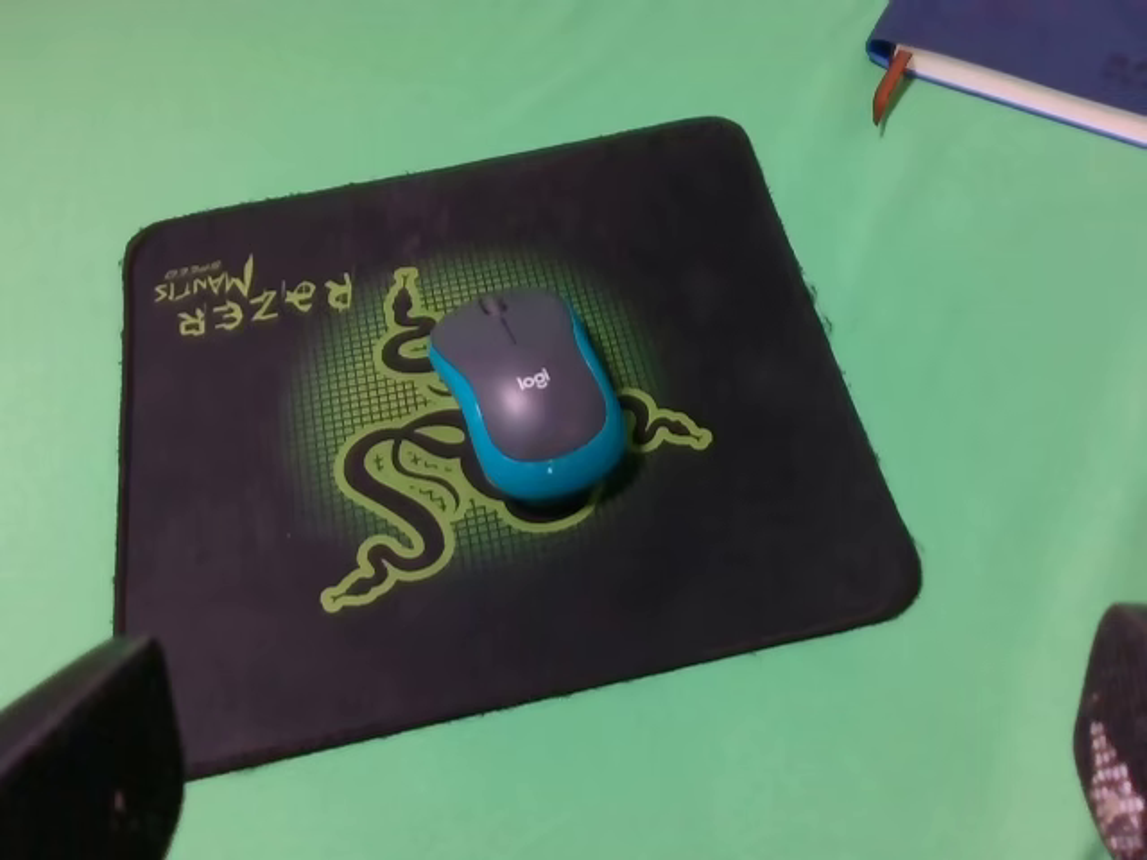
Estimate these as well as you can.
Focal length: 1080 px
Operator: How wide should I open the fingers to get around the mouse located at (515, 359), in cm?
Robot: 5.1 centimetres
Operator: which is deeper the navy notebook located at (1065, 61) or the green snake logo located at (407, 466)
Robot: the navy notebook
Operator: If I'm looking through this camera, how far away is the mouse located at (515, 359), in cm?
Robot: 37.1 centimetres
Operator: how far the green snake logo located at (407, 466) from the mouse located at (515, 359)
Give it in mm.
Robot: 58 millimetres
